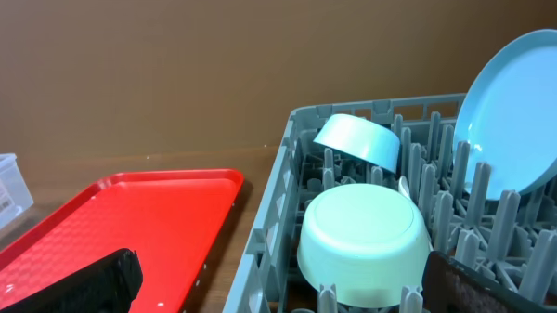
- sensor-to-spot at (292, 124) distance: 45.3 cm
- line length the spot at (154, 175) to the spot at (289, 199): 31.8 cm
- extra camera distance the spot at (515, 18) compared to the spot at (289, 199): 13.3 cm
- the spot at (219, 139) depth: 65.7 cm
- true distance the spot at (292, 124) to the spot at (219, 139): 25.3 cm
